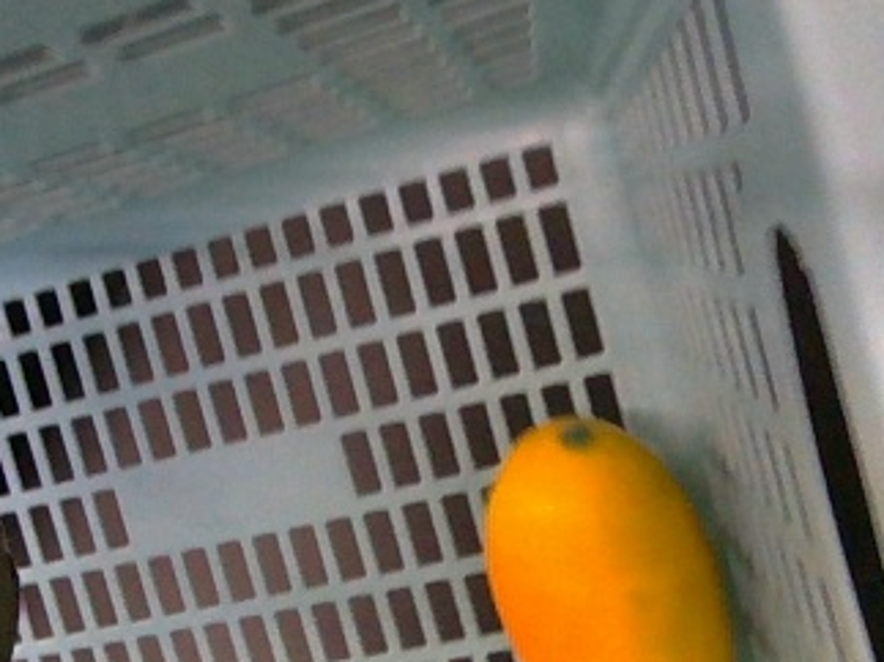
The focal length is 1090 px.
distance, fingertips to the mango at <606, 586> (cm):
21.9
